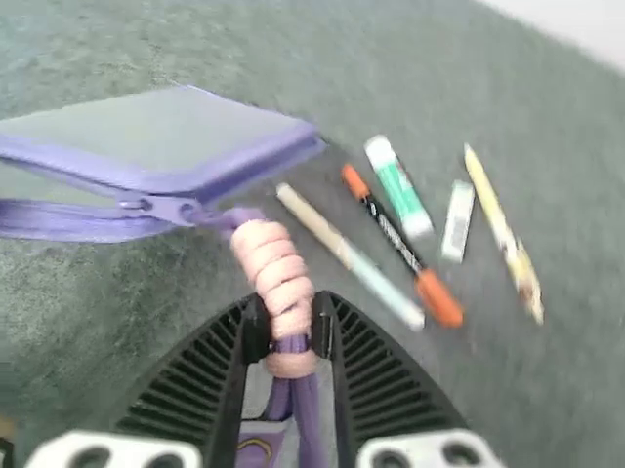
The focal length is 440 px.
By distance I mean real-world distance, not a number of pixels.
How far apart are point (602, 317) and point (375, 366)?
0.939ft

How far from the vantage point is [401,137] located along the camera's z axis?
14.14 inches

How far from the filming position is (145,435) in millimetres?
77

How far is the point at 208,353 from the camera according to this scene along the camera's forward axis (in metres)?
0.102

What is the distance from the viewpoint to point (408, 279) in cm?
31.4

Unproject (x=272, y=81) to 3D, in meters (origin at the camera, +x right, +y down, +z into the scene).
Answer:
(-0.042, -0.129, 0.371)

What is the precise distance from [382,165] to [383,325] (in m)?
0.117

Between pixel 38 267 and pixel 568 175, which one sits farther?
pixel 568 175

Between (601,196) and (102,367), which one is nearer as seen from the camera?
(102,367)

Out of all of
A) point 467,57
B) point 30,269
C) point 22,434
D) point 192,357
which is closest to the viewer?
point 192,357

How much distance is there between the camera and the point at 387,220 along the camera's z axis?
327 millimetres

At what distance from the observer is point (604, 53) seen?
406mm

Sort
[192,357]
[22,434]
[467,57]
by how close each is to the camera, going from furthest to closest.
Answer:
1. [467,57]
2. [22,434]
3. [192,357]

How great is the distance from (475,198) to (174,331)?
240 mm

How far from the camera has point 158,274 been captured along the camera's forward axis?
0.992ft

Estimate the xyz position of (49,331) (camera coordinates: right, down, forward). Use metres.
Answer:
(-0.175, 0.063, 0.283)

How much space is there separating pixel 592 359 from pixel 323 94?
282 mm

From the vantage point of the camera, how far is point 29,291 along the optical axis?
11.49 inches

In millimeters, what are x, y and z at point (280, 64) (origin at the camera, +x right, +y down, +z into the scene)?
(-36, -146, 379)

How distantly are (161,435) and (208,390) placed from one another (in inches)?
0.51

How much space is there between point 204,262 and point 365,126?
0.169 meters

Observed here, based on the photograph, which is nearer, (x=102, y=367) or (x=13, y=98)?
(x=102, y=367)

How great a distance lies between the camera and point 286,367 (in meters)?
0.125
